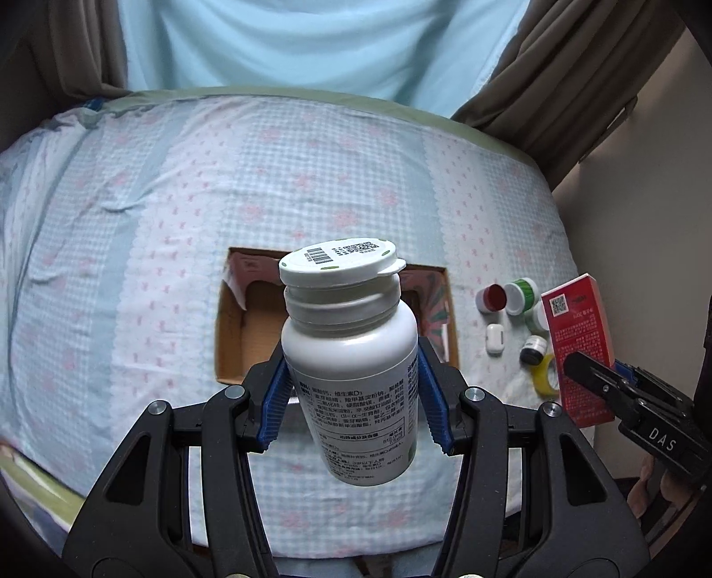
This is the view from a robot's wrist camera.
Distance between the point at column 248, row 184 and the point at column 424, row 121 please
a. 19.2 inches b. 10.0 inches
a

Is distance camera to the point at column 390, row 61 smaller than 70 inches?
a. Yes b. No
a

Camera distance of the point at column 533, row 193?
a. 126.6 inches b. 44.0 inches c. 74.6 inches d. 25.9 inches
d

